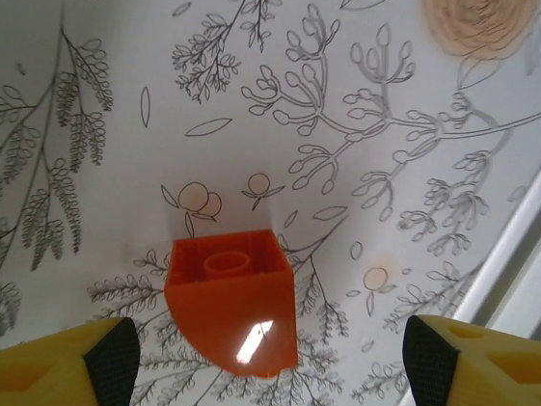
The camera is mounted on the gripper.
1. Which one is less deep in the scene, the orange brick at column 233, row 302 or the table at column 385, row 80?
The orange brick, I think.
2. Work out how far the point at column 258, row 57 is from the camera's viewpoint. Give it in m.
I'd say 0.107 m.
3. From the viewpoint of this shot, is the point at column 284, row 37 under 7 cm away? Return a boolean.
false
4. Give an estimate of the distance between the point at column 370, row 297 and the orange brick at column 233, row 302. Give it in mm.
64 mm
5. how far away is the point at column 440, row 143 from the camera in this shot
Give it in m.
About 0.124 m from the camera.
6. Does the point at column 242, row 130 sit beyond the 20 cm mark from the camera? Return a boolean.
false
